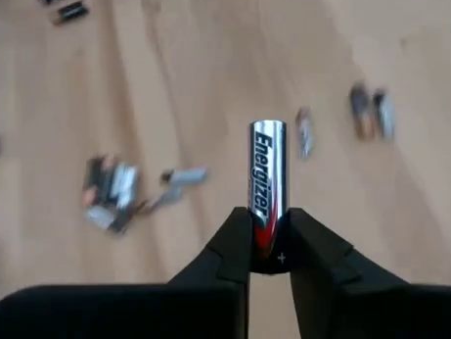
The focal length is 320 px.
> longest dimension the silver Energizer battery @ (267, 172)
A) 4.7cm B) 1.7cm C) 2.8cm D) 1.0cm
A)
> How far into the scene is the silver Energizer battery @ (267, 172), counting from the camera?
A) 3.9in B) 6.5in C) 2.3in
A)
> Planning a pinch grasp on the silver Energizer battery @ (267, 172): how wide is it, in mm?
12mm.
